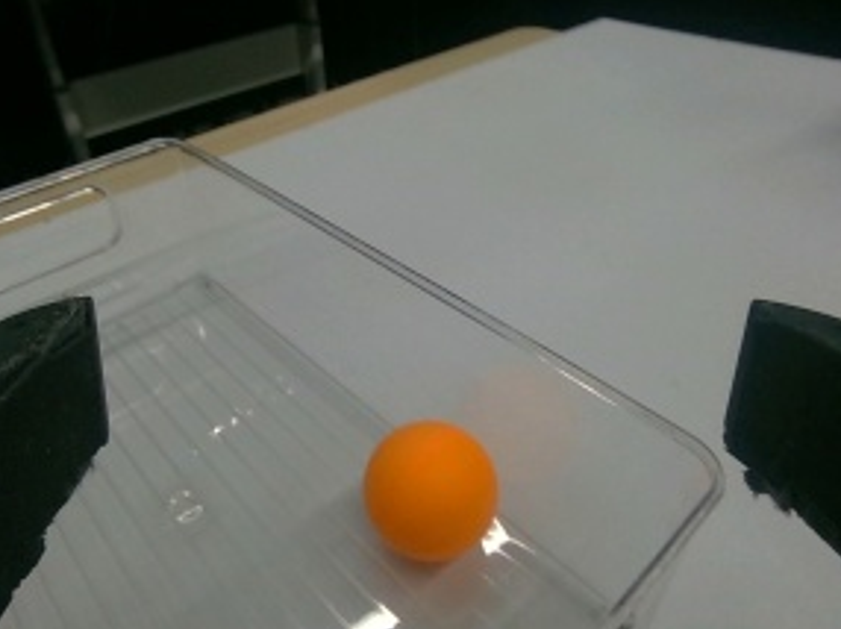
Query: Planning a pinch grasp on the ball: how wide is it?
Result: roughly 4.0 cm
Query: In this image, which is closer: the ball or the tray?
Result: the ball
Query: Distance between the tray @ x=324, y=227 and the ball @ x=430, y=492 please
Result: roughly 9.5 cm
